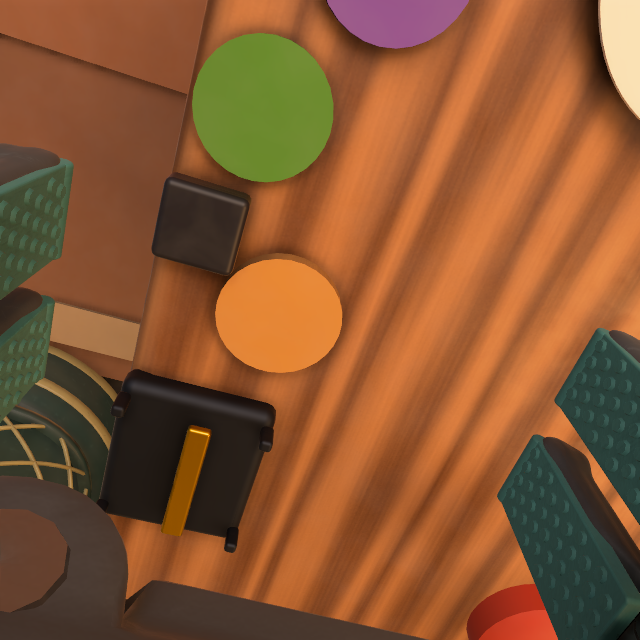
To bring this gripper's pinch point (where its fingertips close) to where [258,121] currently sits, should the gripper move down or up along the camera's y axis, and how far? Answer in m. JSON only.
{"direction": "up", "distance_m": 0.129}

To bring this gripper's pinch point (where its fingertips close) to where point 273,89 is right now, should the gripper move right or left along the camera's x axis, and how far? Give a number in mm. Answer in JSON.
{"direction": "left", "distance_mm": 27}

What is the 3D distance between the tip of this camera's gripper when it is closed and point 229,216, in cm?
25.6

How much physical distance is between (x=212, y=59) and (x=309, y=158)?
0.080 metres

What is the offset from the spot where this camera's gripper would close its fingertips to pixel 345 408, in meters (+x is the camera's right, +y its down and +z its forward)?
(0.021, 0.064, 0.332)

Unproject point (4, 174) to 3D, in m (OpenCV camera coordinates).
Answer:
(-0.050, -0.023, 0.092)

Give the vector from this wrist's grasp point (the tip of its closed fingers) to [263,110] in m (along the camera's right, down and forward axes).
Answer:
(-0.033, -0.134, 0.224)

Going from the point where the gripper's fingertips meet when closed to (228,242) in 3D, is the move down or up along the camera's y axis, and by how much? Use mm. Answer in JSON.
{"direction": "up", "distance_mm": 57}

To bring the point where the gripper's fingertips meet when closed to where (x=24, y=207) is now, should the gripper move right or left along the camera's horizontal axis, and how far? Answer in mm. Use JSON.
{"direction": "left", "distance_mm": 48}

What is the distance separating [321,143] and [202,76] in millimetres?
81

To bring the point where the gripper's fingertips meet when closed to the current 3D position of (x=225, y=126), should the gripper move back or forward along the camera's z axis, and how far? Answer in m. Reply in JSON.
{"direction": "forward", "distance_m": 0.228}

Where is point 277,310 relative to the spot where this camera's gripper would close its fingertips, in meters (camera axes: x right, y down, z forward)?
(-0.029, -0.013, 0.279)

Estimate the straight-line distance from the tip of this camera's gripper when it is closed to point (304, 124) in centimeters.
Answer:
26.1

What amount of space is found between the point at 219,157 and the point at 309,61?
0.079 metres

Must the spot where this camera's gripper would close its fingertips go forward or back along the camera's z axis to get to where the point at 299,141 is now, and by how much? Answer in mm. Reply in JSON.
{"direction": "forward", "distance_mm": 232}

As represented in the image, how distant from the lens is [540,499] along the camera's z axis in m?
0.129

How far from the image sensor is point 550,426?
47.4 cm

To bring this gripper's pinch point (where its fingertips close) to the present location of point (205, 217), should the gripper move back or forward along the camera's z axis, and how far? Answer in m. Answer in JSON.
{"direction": "forward", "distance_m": 0.239}

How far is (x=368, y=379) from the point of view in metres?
0.449

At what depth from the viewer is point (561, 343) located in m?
0.439
